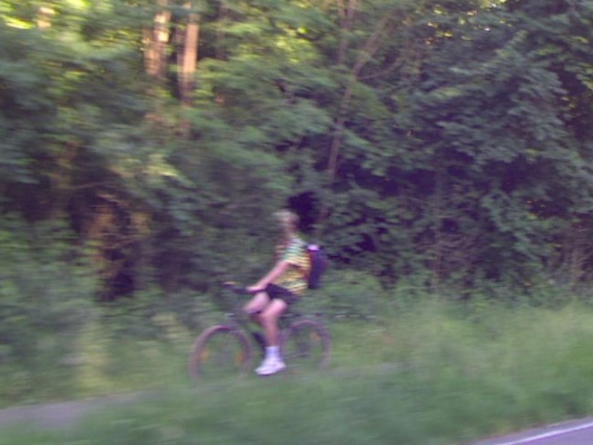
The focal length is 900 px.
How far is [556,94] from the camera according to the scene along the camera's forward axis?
16.1 meters

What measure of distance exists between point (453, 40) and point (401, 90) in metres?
1.56

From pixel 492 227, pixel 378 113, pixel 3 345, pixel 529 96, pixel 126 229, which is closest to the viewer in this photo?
pixel 3 345

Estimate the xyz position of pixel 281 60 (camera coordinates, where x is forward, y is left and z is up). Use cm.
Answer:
(1559, 25, 270)

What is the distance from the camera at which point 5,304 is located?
30.0 ft

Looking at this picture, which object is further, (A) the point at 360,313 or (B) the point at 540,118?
(B) the point at 540,118

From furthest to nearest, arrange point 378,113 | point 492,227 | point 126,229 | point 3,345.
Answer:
point 492,227
point 378,113
point 126,229
point 3,345

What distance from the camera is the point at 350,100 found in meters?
15.5

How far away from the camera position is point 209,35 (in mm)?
16325

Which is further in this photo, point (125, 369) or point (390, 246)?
point (390, 246)

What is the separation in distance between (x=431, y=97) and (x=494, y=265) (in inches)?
133

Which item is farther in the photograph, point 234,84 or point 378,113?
point 378,113

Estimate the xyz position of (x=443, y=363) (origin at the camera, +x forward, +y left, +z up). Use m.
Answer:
(8.04, -1.33, -1.22)

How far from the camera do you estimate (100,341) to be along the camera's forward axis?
399 inches

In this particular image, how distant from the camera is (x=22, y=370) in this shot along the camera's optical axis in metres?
8.80

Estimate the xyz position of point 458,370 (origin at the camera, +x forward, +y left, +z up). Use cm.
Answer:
(812, -147, -128)

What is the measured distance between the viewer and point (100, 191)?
12.3m

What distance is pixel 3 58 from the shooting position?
8.66m

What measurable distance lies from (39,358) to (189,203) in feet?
13.0

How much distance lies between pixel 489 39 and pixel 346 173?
4276 millimetres

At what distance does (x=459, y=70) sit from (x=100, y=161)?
658 centimetres

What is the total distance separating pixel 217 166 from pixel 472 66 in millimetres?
4246

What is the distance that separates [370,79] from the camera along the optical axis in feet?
56.6
